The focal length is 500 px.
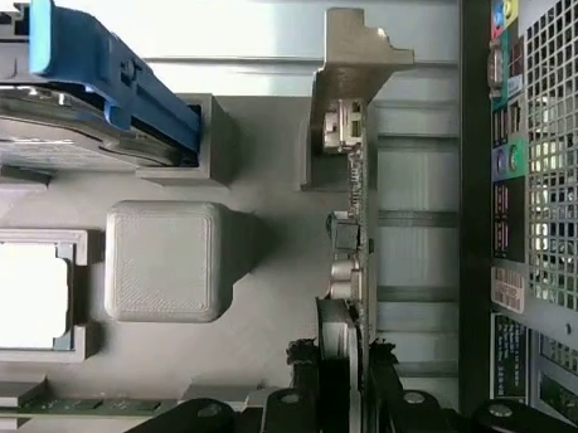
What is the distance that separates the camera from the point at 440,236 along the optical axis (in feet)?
0.842

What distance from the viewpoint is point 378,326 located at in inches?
10.18

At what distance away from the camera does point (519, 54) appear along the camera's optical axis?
0.206m

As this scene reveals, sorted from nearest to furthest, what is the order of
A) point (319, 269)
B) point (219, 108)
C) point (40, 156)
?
point (40, 156), point (219, 108), point (319, 269)

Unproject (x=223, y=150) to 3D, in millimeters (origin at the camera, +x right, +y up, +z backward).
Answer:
(-31, 32, -238)

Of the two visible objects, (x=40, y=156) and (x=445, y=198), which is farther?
(x=445, y=198)

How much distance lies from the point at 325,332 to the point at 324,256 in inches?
4.34

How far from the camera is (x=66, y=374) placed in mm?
260

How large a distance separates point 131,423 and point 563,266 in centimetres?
21.4

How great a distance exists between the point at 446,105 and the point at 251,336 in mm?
158

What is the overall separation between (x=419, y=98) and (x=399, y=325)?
0.120 metres

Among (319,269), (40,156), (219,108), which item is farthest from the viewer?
(319,269)

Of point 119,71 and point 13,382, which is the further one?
point 13,382

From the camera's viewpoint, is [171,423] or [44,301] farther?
[44,301]

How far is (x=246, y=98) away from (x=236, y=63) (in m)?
0.022

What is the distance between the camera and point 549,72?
0.179 m

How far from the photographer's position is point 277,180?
0.257 metres

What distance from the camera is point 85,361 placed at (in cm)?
26.0

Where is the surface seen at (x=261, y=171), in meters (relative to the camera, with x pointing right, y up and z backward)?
(-0.014, 0.023, -0.257)

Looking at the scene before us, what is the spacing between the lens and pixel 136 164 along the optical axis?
214 mm

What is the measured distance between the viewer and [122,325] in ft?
0.851

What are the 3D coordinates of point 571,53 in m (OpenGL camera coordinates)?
(0.100, 0.058, -0.168)

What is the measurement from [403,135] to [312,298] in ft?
0.321
